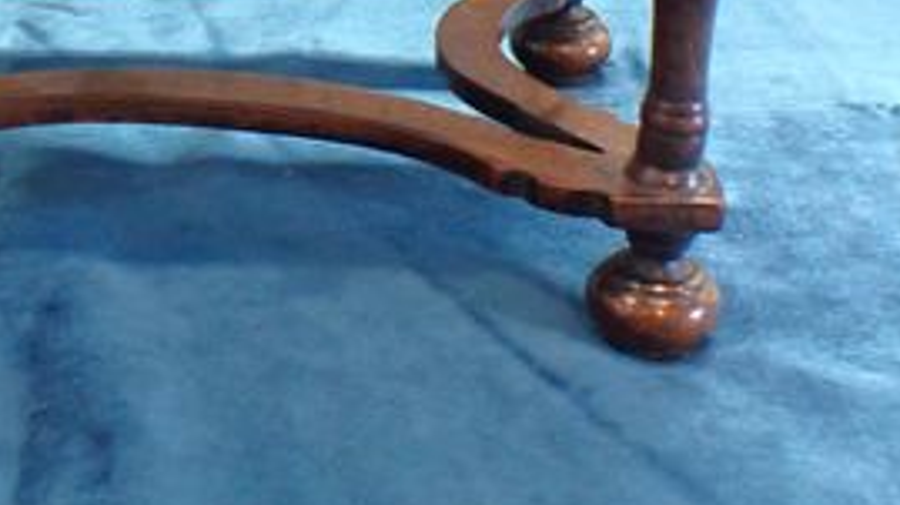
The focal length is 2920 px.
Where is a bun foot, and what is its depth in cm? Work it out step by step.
Location: (654, 302)
Edge pixels: (587, 292), (717, 316)
Size in the image = sqrt((717 - 587)^2 + (316 - 292)^2) = 132 px
Real size: about 3.2 cm
Distance = focal length * real size / size in the image = 2920 * 3.2 / 132 = 70.8 cm
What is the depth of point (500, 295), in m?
0.725
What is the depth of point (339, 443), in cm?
65.9
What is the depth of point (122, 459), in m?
0.649
